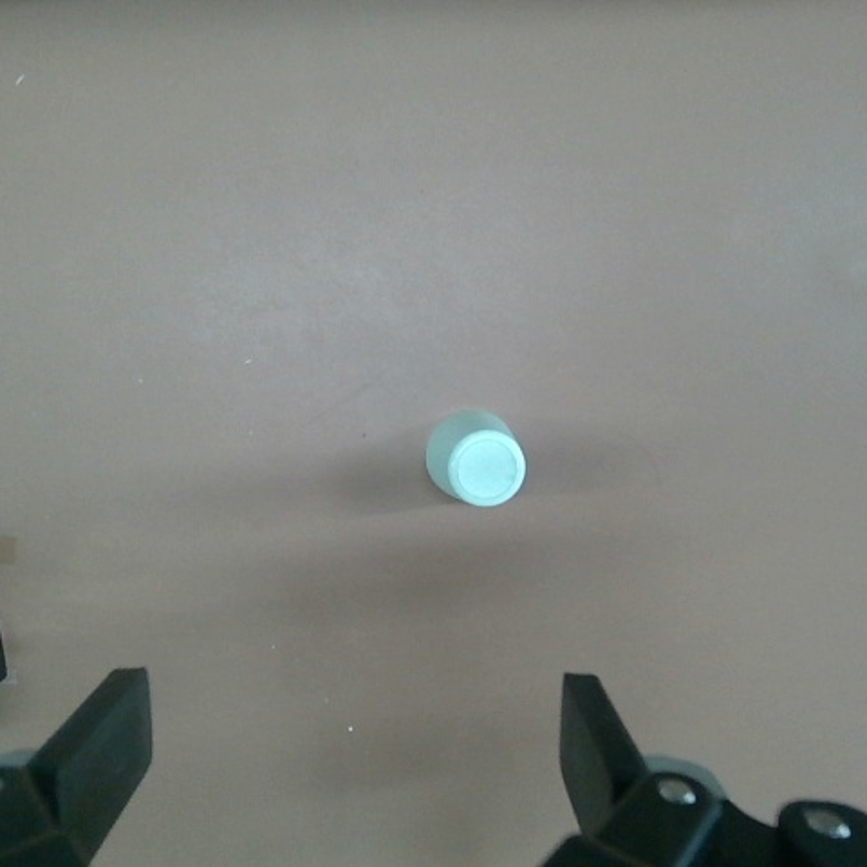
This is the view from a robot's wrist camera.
Q: How far in front of the tool tip does the light blue cup at (474,459) sit along the gripper's axis, ignoring sideways offset? (in metres)
A: 0.339 meters along the approach axis.
Q: how far to strafe and how far to raise or lower to aim at the light blue cup at (474,459)
(in metres)
A: That's 0.060 meters right and 0.004 meters up.
